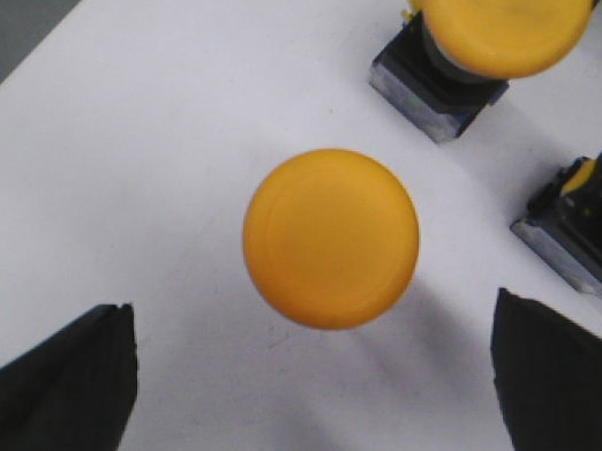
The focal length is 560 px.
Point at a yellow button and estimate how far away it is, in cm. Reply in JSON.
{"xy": [331, 222], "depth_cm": 12.0}
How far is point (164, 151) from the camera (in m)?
0.194
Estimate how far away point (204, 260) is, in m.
0.192
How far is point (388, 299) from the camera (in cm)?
12.0
